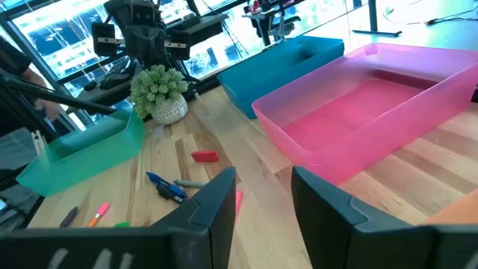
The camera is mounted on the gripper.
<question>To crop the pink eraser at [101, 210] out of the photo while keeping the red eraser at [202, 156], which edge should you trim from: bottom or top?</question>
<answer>bottom</answer>
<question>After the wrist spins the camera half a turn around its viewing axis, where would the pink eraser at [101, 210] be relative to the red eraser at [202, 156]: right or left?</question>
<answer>right</answer>
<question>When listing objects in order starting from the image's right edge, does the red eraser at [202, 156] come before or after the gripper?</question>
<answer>after</answer>
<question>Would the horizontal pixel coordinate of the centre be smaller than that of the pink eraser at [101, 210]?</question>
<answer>no</answer>
